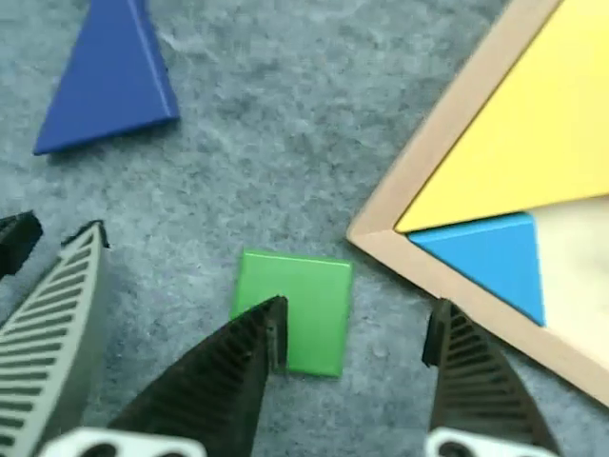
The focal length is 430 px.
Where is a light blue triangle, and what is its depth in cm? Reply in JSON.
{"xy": [490, 258], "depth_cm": 13.1}
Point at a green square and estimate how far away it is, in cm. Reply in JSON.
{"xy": [296, 305], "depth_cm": 14.0}
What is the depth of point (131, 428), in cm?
7.5
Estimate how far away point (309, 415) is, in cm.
15.7
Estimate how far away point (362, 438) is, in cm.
15.5
